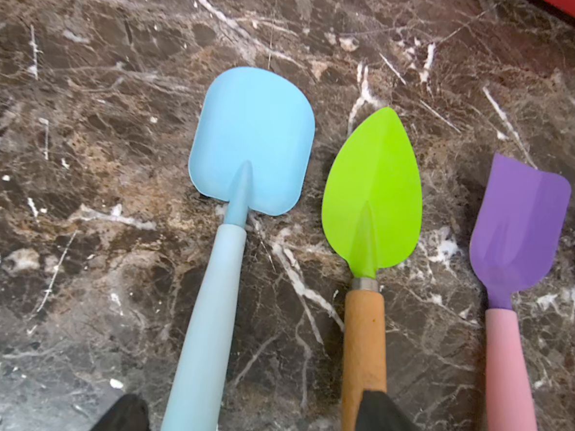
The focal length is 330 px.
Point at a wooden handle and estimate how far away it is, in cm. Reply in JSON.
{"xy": [363, 353], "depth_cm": 17.7}
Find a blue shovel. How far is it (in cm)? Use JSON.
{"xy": [252, 143], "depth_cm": 20.3}
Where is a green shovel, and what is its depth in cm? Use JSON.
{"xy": [373, 199], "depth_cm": 22.2}
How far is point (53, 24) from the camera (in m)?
0.20
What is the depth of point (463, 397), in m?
0.21
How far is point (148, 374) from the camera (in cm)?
17.6
